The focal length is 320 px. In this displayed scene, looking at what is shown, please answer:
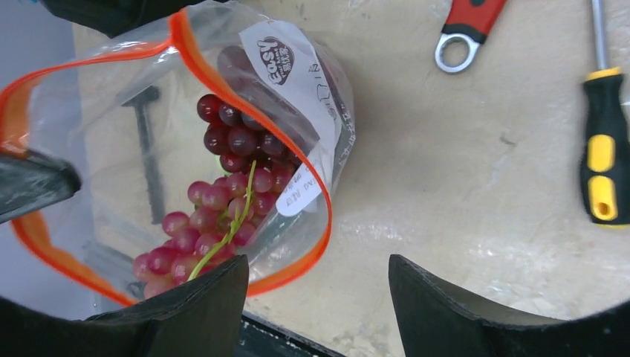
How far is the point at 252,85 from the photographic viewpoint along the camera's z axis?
0.468 feet

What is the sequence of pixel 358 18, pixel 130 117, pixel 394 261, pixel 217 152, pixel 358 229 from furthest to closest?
pixel 130 117 > pixel 358 229 > pixel 358 18 > pixel 217 152 > pixel 394 261

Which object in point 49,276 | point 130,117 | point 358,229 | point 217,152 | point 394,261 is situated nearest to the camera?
point 394,261

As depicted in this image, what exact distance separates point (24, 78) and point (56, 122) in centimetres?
2.1

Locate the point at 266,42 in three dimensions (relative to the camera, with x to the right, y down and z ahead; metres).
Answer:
(-0.026, -0.067, 0.154)

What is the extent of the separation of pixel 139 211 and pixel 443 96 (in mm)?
501

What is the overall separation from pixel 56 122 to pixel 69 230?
616 millimetres

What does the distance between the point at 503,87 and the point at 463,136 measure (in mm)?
46

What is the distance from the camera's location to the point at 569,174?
23.3 centimetres

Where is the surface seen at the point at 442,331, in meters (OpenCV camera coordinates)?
(0.031, 0.038, 0.081)

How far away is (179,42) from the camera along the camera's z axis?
0.11 m

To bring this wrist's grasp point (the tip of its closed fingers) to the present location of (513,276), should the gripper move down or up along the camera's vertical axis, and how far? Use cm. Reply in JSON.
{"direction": "down", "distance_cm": 4.1}

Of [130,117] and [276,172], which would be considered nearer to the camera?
[276,172]

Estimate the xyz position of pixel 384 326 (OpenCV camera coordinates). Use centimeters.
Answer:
(6.6, 14.9, 33.3)

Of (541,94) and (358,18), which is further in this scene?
(358,18)

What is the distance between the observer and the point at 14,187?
13.9 centimetres

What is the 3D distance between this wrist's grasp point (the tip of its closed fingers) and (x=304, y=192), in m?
0.06

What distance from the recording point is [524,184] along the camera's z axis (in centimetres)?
24.9

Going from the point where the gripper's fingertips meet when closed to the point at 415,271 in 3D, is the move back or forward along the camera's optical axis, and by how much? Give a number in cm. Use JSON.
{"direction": "back", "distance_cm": 3.5}

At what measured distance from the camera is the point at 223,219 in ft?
0.72

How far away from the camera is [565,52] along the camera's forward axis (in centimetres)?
22.3

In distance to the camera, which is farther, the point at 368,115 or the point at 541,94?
the point at 368,115

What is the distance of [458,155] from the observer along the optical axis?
10.63 inches

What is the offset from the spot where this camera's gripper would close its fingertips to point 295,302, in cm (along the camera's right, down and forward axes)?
(-2.8, 10.9, 24.4)

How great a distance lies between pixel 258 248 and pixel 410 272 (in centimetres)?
11.4

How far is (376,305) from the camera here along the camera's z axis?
33.4cm

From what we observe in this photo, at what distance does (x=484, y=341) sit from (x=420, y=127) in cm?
24.1
